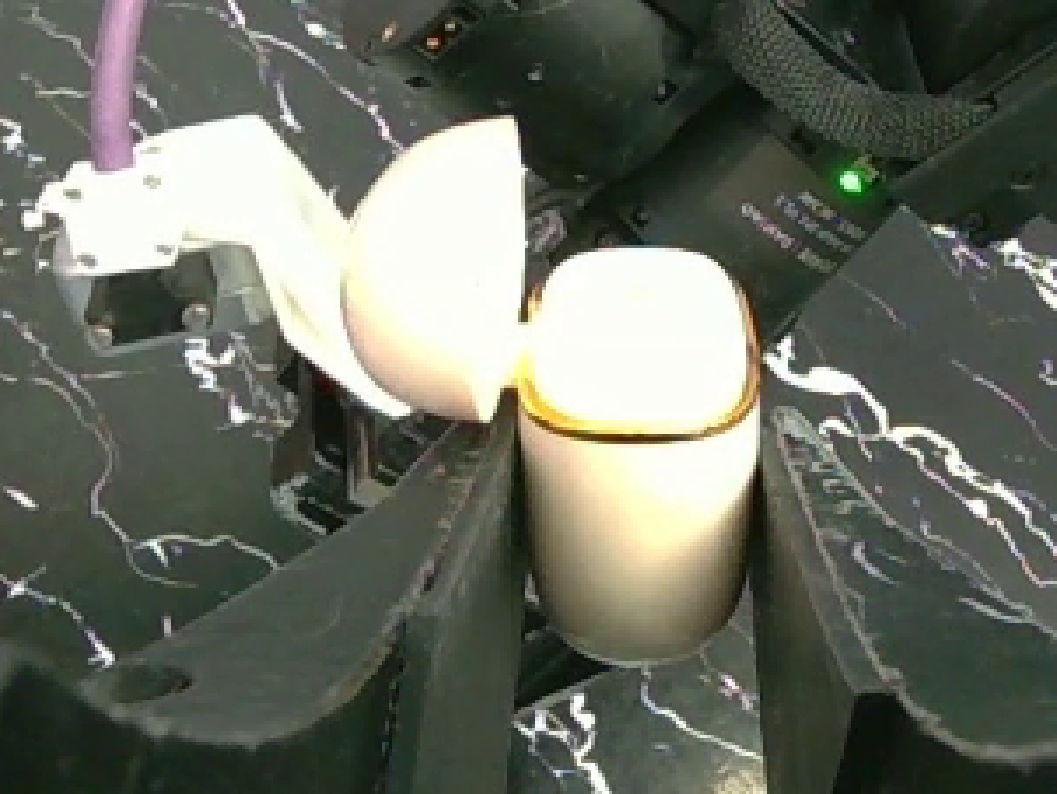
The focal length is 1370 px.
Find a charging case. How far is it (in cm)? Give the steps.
Location: (628, 365)
Opposite edges: (416, 144), (741, 586)
Apparent size = sqrt((741 - 416)^2 + (586 - 144)^2) = 549 px
Real size ≈ 5.2 cm
Distance from the camera = focal length * real size / apparent size = 1370 * 5.2 / 549 = 13.0 cm
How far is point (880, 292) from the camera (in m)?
0.553
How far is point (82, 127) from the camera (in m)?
0.485
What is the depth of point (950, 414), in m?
0.520
